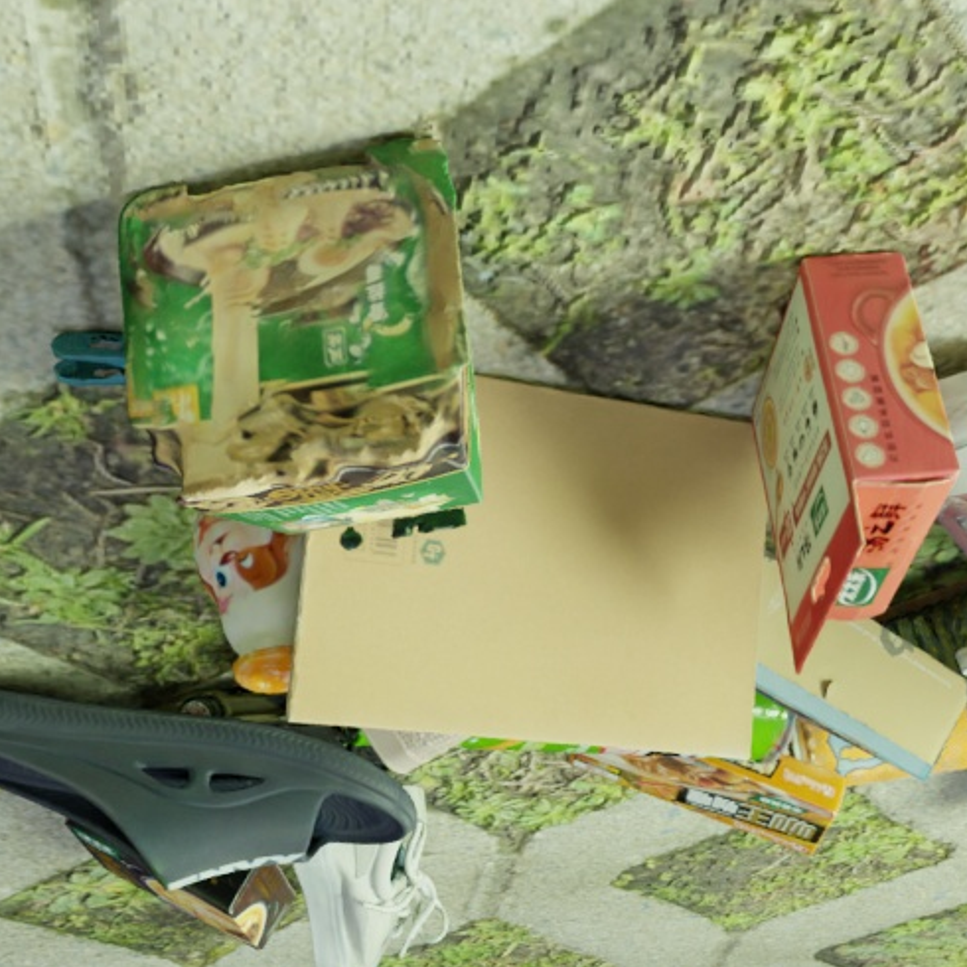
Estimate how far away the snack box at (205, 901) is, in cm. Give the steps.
Opposite edges: (70, 822), (276, 924)
True size: about 13.2 cm
Size in pixels = sqrt((276 - 70)^2 + (924 - 822)^2) = 230 px
Focal length: about 1810 px
Distance from the camera = focal length * true size / size in pixels = 1810 * 13.2 / 230 = 103.9 cm
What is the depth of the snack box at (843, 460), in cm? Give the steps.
Opposite edges: (832, 255), (877, 616)
True size: about 14.4 cm
Size in pixels = sqrt((877 - 832)^2 + (616 - 255)^2) = 364 px
Distance from the camera = focal length * true size / size in pixels = 1810 * 14.4 / 364 = 71.6 cm
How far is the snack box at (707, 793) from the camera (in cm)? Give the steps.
Opposite edges: (566, 753), (818, 846)
True size: about 15.4 cm
Size in pixels = sqrt((818 - 566)^2 + (846 - 753)^2) = 269 px
Distance from the camera = focal length * true size / size in pixels = 1810 * 15.4 / 269 = 103.6 cm
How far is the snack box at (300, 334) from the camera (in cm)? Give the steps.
Opposite edges: (302, 168), (302, 529)
True size: about 12.8 cm
Size in pixels = 529 - 168 = 361 px
Distance from the camera = focal length * true size / size in pixels = 1810 * 12.8 / 361 = 64.2 cm
